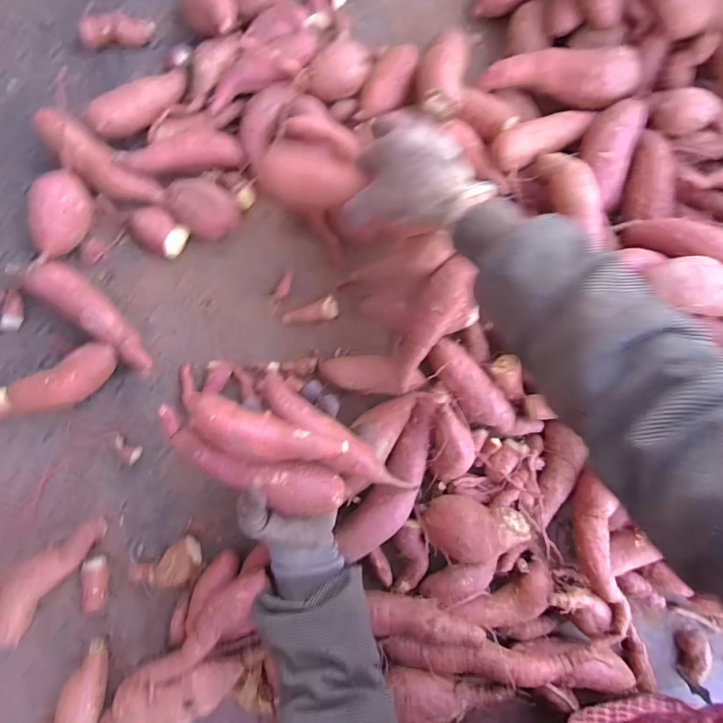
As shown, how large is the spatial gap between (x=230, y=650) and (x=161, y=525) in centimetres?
15.1

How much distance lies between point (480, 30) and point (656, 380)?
1.768 ft

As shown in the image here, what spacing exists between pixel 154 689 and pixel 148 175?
1.797 feet

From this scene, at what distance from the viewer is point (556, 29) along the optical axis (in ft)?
1.755

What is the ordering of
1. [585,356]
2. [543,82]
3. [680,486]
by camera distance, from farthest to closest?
[543,82], [585,356], [680,486]

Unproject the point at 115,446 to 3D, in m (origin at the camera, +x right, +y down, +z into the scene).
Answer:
(-0.290, 0.099, 0.476)

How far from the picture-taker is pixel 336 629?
0.379 m

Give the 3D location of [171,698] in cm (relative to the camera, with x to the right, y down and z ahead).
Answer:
(-19.3, 33.8, 41.9)

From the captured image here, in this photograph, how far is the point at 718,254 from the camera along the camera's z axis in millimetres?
460

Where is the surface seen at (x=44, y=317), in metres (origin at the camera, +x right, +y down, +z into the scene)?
(-0.388, -0.054, 0.484)

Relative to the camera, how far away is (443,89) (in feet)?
1.556

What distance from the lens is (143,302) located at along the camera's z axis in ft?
1.613

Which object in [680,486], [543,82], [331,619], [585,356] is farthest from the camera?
[543,82]

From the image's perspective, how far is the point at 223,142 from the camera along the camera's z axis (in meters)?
0.499

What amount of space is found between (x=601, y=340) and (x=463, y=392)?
215 millimetres

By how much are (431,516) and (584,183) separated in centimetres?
38.9

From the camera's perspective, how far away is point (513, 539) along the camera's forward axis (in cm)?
46.8

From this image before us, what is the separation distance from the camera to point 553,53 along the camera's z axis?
20.04 inches

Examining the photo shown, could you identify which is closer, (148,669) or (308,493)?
(308,493)

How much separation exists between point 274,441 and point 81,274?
1.062 ft

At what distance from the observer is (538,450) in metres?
0.520

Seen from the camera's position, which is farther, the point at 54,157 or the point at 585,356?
the point at 54,157
